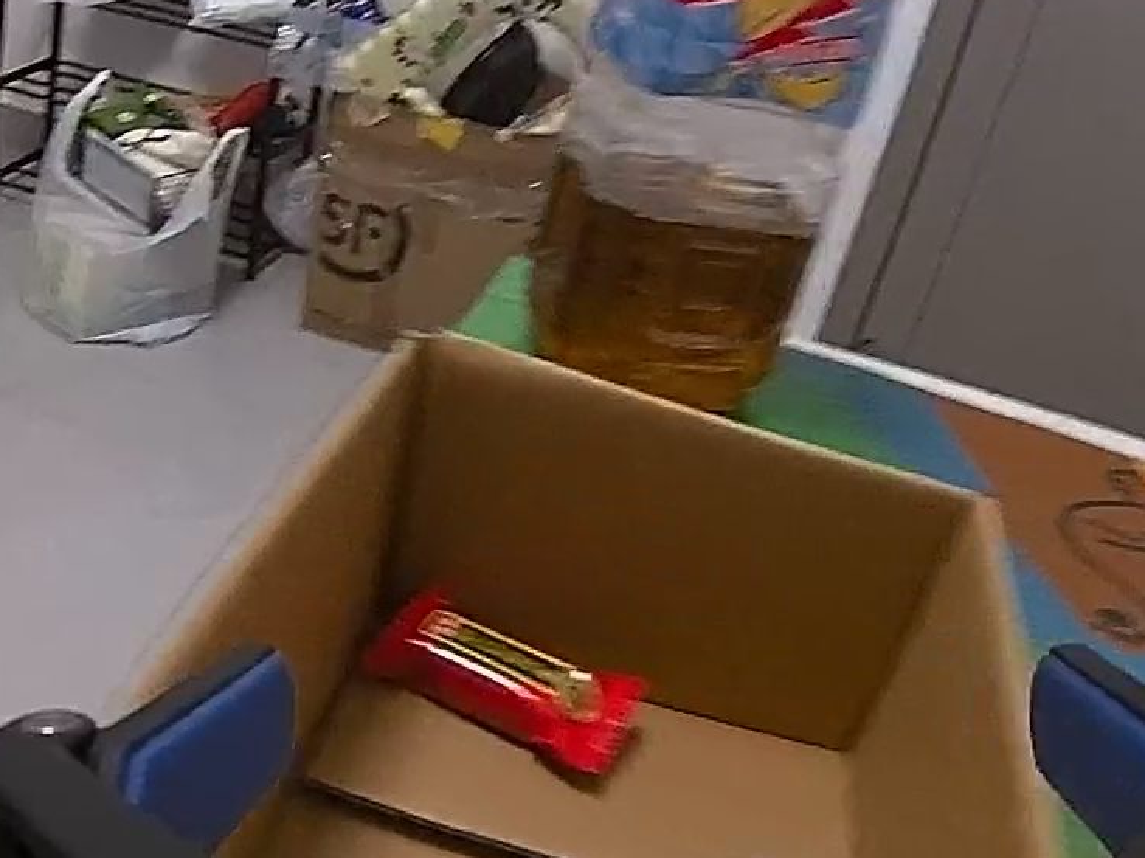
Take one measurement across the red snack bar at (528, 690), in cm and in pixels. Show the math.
Physical span ≈ 6.9 cm
Edge pixels: (388, 626), (627, 735)
Span in pixels = √((627 − 388)² + (735 − 626)²) = 263 px
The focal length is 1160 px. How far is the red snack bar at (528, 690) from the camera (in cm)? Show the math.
Depth = focal length × physical span ÷ span in pixels = 1160 × 6.9 ÷ 263 = 30.4 cm
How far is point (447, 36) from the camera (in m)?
1.55
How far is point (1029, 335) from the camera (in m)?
2.00
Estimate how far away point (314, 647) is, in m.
0.25
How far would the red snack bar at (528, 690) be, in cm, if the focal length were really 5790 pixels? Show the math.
Depth = focal length × physical span ÷ span in pixels = 5790 × 6.9 ÷ 263 = 151.9 cm
